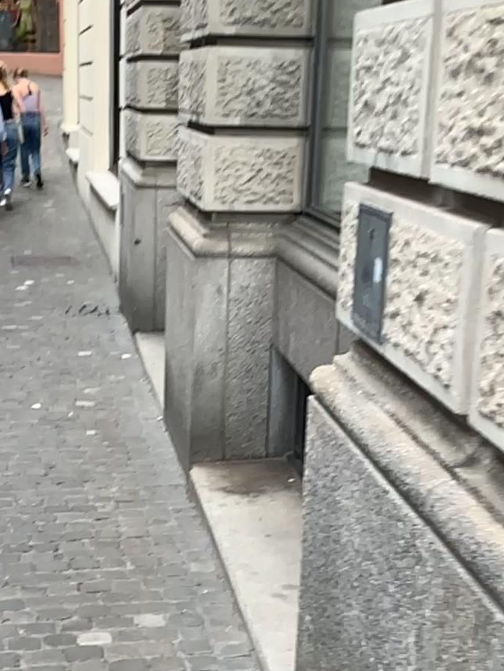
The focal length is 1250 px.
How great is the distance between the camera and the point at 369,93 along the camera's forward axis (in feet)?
7.77

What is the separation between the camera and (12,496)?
4.53m

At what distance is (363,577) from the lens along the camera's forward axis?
2.20m

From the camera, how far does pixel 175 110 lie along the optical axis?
16.2 feet

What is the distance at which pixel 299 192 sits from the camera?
491cm

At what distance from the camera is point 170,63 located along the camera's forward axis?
504 centimetres

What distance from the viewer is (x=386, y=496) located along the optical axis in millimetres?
2083

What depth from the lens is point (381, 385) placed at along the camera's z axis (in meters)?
2.33

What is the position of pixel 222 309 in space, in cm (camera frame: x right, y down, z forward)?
(-11, -10, 484)

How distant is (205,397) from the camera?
4.91 meters

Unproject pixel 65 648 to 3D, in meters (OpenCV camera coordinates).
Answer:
(-0.50, 0.84, 3.29)
